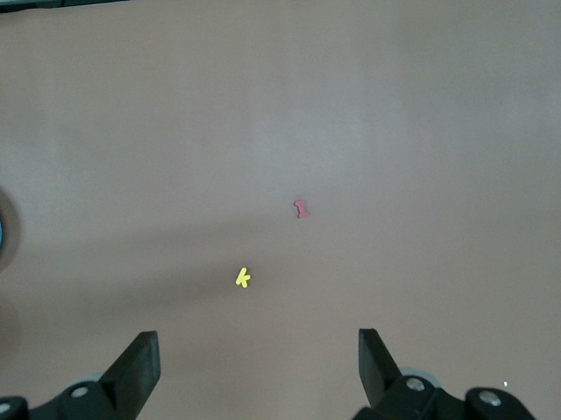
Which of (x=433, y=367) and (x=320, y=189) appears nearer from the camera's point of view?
(x=320, y=189)

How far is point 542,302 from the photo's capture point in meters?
0.659

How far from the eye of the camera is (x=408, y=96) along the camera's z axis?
23.97 inches

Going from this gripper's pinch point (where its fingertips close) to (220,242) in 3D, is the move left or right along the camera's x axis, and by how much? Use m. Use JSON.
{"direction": "left", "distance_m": 0.102}

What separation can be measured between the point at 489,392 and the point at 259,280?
21.58 inches

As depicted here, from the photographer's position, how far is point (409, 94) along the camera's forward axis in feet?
1.996

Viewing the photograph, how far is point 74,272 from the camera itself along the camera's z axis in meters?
0.610

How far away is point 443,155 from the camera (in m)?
0.622

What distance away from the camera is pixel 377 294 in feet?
2.106

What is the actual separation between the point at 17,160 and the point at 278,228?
1.549ft

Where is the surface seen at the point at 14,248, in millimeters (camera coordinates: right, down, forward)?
(-479, 67, 600)

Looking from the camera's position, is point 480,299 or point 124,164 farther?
point 480,299

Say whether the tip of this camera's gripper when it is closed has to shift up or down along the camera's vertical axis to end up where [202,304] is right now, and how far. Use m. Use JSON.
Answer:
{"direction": "down", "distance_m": 0.112}

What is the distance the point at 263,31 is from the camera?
0.586m

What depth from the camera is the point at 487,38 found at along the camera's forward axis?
0.604 metres

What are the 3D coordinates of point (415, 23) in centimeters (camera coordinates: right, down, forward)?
(23.7, -33.5, 59.7)

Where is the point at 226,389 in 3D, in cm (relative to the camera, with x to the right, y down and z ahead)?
(-10.7, 34.3, 64.6)

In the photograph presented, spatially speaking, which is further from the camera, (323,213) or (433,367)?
(433,367)

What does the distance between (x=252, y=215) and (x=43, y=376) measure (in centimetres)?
49.2

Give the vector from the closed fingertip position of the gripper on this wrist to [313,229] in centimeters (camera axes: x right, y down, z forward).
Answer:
(6.7, -2.6, 46.1)

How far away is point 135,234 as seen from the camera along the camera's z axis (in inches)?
23.96

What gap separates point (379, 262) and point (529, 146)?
0.353 meters

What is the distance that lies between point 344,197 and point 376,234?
94mm

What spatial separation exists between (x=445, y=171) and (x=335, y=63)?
0.925 ft

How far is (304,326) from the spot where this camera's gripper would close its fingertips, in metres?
0.506
